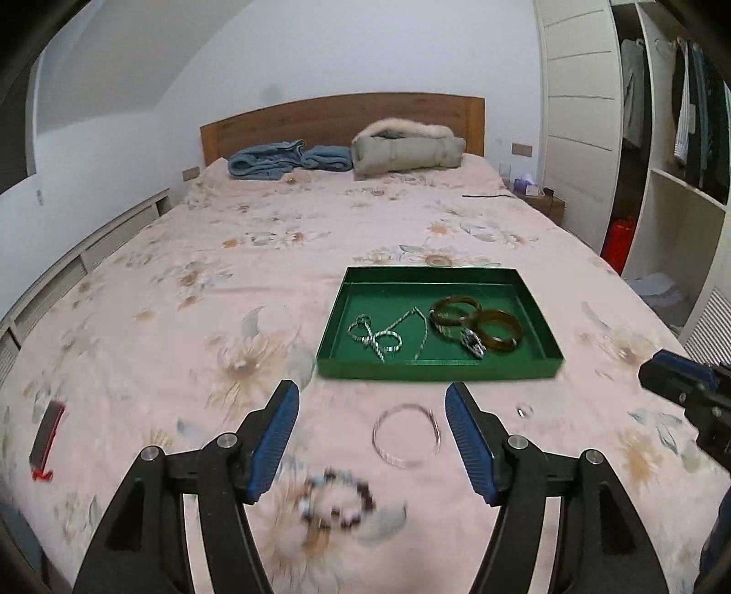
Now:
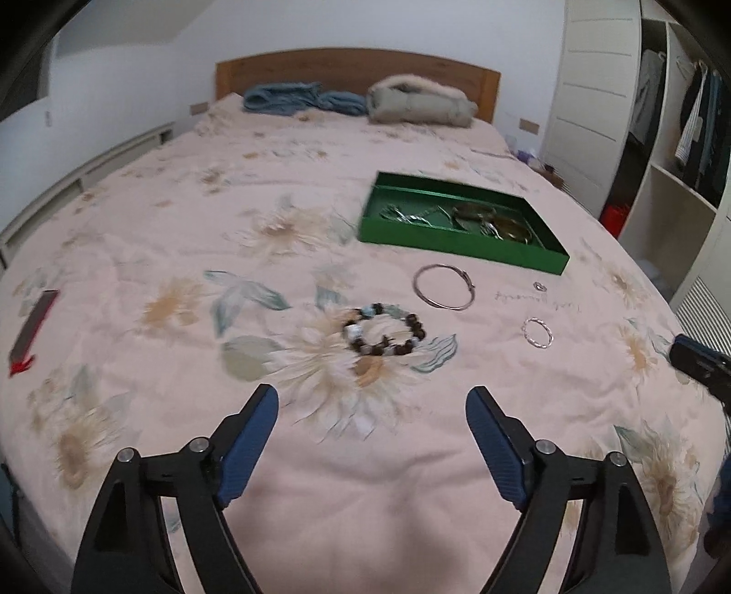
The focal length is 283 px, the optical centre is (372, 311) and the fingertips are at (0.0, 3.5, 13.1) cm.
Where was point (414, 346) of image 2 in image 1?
[362, 519]
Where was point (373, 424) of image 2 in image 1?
[317, 591]
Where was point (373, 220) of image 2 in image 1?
[336, 352]
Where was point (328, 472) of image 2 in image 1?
out of view
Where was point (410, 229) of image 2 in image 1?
[370, 367]
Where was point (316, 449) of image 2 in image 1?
out of view
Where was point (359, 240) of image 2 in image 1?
[321, 378]
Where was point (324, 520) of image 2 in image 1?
out of view
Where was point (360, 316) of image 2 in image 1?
[311, 488]
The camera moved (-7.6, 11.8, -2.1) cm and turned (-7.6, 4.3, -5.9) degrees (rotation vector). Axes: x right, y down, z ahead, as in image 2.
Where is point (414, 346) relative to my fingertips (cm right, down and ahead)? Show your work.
Same point in image 1: (362, 519)
Lens distortion: too large to triangulate
Depth by eye ≈ 23.4 cm
Right of the camera ≈ 3.6 cm
Down from the camera ≈ 3.0 cm
Offset = (right, down, depth) - fingertips = (3.6, 3.0, 23.4) - (0.0, 3.5, 13.1) = (3.6, -0.5, 10.3) cm
If I closed now, would that point be between the fingertips? no
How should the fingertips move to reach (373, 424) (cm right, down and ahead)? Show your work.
Same point in image 1: (317, 591)
Lens distortion: too large to triangulate
Depth by eye ≈ 18.1 cm
Right of the camera ≈ 0.1 cm
Down from the camera ≈ 7.7 cm
Offset = (right, down, depth) - fingertips = (0.1, 7.7, 18.1) - (0.0, 3.5, 13.1) = (0.1, 4.2, 5.0) cm
If I closed now, would that point be between the fingertips? no
